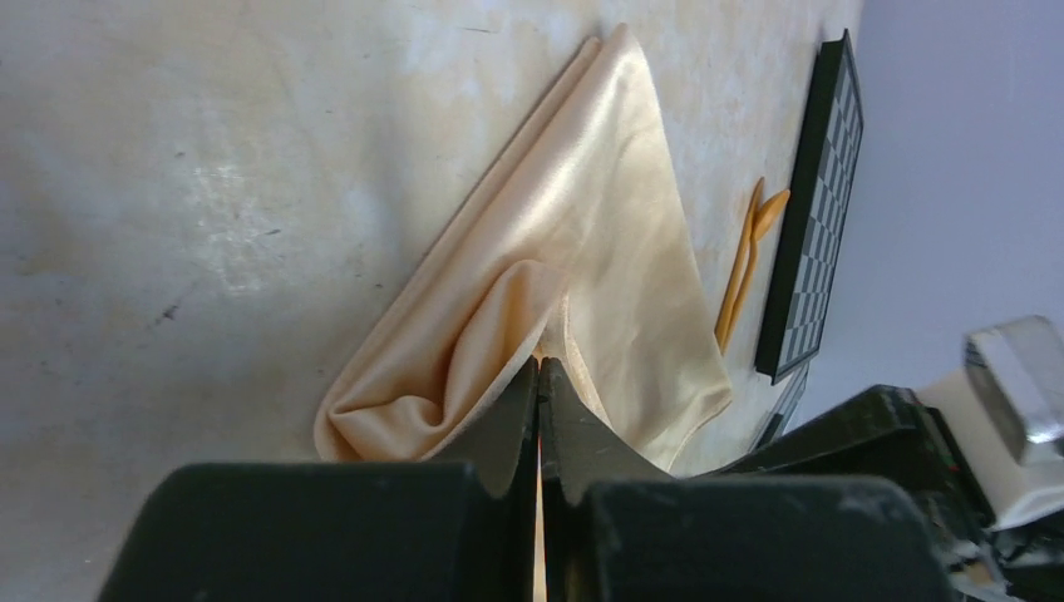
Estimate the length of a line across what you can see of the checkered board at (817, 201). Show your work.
Real size ≈ 31.4 cm
Edge pixels: (782, 377), (850, 42)
Apparent size = √((850 − 782)² + (377 − 42)²) = 342 px
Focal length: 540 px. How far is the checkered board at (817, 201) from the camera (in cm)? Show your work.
Depth = focal length × real size ÷ apparent size = 540 × 31.4 ÷ 342 = 49.6 cm
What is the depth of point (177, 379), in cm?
9.5
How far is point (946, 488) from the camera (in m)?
0.21
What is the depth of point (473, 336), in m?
0.14
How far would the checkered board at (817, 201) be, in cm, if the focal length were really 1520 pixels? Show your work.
Depth = focal length × real size ÷ apparent size = 1520 × 31.4 ÷ 342 = 139.6 cm
